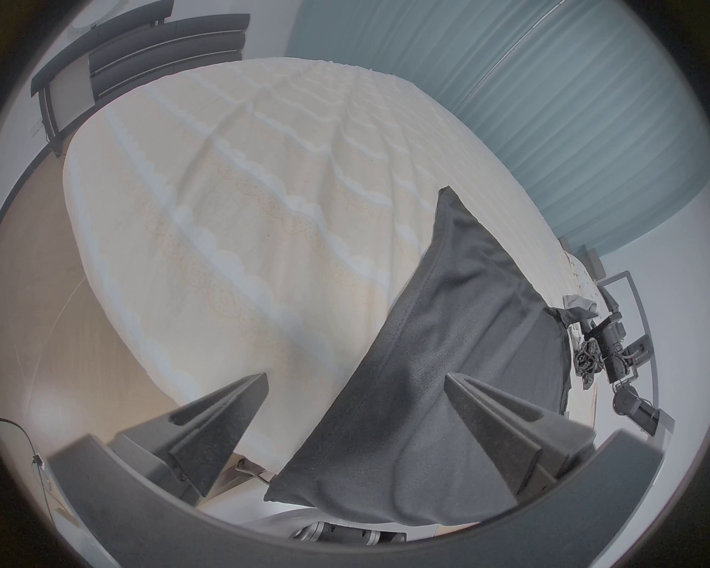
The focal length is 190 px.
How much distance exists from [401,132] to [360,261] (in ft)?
1.019

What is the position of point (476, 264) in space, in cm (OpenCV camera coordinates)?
(16.0, -2.6, 22.5)

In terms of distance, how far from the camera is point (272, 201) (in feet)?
0.465

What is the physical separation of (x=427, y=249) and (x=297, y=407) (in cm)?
19.0

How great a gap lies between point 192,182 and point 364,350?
0.192 meters

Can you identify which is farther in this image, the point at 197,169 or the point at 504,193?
the point at 504,193

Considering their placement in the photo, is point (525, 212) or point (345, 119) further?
point (525, 212)

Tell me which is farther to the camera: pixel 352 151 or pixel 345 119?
pixel 345 119

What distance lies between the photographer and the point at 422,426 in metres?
0.127

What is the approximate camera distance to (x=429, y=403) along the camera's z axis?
0.136 metres

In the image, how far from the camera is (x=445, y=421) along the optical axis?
5.28 inches

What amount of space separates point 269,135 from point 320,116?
97 mm

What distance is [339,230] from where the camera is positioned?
0.160m

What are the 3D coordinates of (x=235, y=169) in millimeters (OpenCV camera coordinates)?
(-104, -101, 137)

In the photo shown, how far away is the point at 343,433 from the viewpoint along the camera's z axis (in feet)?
0.347

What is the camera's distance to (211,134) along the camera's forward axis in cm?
13.6

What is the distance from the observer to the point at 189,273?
0.101 meters

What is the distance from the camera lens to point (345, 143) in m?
0.213

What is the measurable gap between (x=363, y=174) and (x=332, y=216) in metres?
0.084

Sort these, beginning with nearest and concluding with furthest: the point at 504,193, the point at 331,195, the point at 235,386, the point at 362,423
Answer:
the point at 235,386 → the point at 362,423 → the point at 331,195 → the point at 504,193

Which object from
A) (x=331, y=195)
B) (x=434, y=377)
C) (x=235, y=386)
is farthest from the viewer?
(x=331, y=195)

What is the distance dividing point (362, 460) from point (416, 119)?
25.26 inches

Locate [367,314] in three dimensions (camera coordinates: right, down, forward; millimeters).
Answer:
(11, 23, 144)
